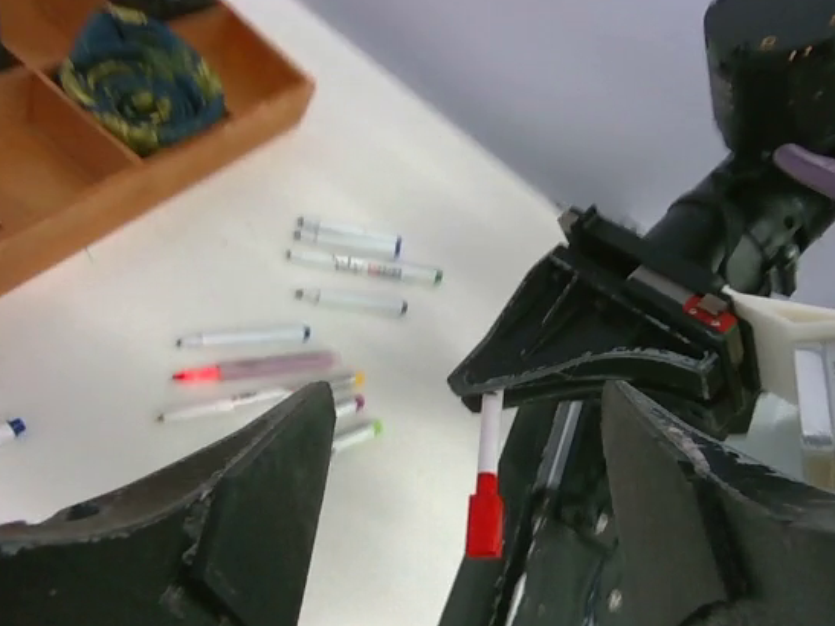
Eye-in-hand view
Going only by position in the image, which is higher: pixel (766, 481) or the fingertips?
the fingertips
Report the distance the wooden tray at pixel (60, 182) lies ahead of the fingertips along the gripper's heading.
22.3 cm
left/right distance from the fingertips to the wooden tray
left by 25.6 cm
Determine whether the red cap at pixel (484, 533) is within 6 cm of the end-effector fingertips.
nope
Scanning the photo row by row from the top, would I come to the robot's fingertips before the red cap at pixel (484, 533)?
yep
